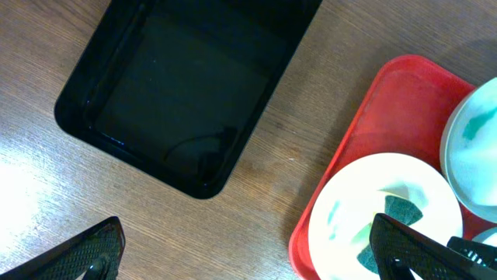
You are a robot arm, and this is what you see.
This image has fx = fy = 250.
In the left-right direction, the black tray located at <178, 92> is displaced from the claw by 0.08 meters to the left.
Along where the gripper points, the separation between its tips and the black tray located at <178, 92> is 0.22 meters.
